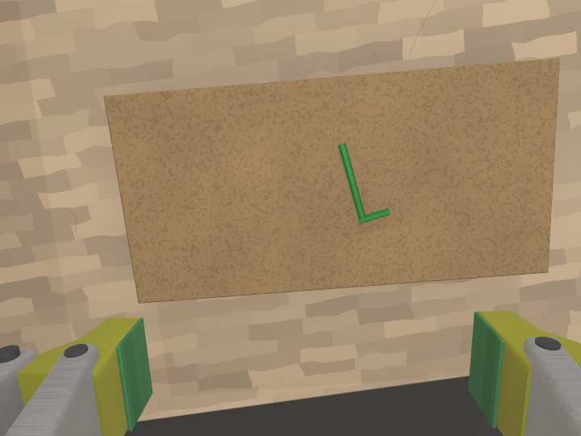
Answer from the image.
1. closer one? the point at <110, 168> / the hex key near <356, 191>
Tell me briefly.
The hex key near <356, 191>, by the look of it.
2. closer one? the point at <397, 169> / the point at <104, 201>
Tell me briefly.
The point at <397, 169>, by the look of it.
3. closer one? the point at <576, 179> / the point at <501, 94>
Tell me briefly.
The point at <501, 94>, by the look of it.
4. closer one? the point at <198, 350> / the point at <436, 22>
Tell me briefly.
The point at <436, 22>, by the look of it.
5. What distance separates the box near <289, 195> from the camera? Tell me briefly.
Approximately 213 mm.
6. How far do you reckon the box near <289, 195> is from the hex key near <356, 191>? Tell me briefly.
Straight line: 35 mm.
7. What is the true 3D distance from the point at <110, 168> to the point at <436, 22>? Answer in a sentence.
I get 211 mm.
